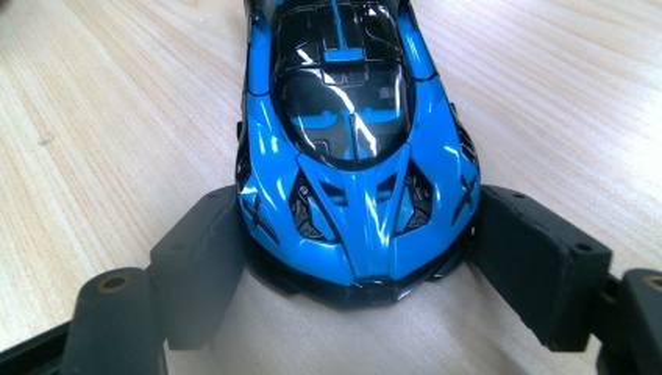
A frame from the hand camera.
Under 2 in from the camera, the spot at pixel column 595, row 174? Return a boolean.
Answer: false
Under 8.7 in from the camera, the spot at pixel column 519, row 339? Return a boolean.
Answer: true
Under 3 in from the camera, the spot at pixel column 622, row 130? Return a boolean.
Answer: false
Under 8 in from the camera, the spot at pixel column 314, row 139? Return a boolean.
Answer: true
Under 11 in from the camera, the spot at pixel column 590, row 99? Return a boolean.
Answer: true
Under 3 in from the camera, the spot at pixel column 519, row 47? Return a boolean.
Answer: false
